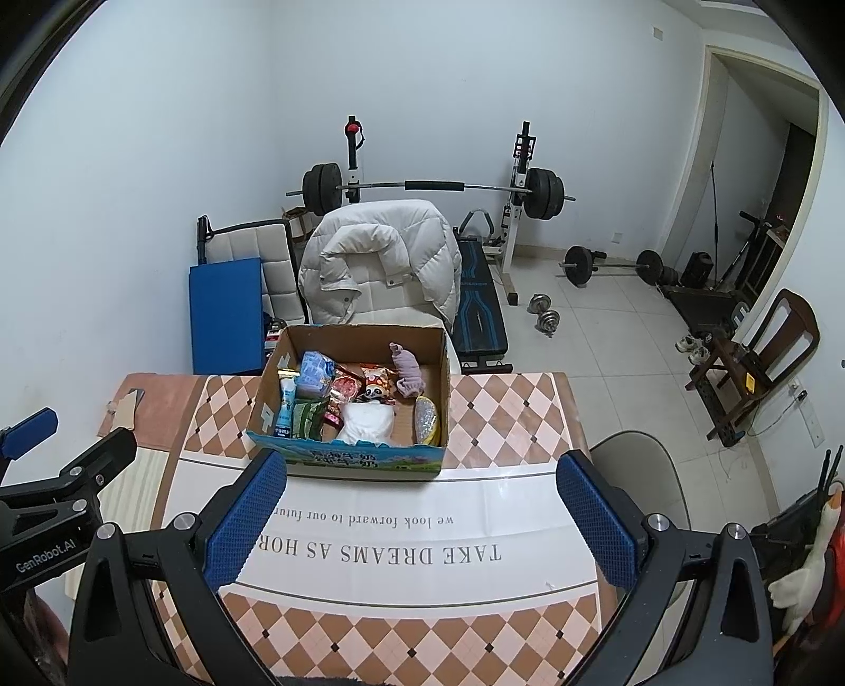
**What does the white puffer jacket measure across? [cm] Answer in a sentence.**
From the image, the width of the white puffer jacket is estimated at 56.7 cm.

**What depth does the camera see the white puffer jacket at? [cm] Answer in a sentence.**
By my estimate, the white puffer jacket is 108.6 cm from the camera.

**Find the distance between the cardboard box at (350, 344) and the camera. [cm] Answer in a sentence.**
The camera is separated from the cardboard box at (350, 344) by 65.1 cm.

